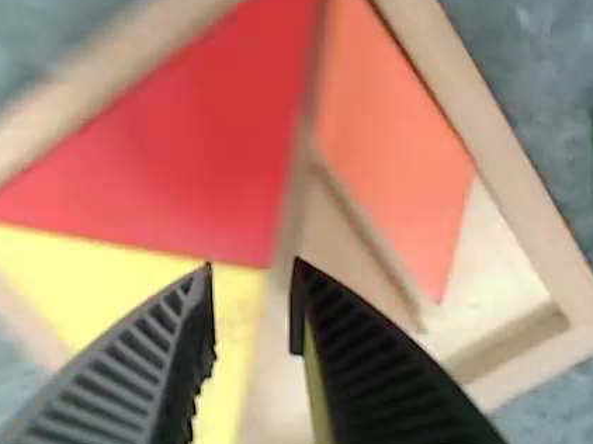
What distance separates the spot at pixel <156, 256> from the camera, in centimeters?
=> The depth of the spot at pixel <156, 256> is 14.0cm.
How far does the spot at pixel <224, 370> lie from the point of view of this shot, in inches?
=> The spot at pixel <224, 370> appears at a camera distance of 6.0in.
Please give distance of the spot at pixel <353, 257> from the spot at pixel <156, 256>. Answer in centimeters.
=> The spot at pixel <156, 256> lies at a distance from the spot at pixel <353, 257> of about 4.4cm.
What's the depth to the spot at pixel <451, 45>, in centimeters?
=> From the viewpoint of this photo, the spot at pixel <451, 45> is 12.1cm away.
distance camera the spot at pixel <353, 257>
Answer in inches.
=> Relative to the camera, the spot at pixel <353, 257> sits at a depth of 5.6in.
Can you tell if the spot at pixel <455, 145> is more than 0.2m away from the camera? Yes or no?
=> no
